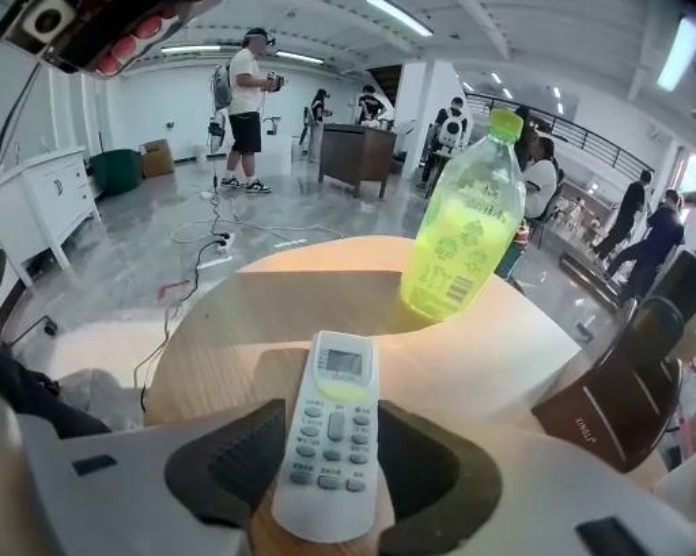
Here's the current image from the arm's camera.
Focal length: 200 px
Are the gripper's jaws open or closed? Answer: Partly open
How far back from the lens is the white remote control at (332, 432), in centimeters? A rough figure will do. Tell me briefly. Answer: Estimated at 10 centimeters.
From where the camera is, is the spot at pixel (337, 294) the more distant one compared to the green drink bottle at (464, 223)? (yes/no) Answer: Yes.
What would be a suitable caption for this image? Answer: A gripper reaches for a remote control on a wooden table while people work in a large bright room.
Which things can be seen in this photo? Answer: A remote control, a bottle, a round wooden table, cables, a white cabinet, a brown desk and several people are in view.
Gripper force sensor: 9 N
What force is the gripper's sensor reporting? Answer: 9 N
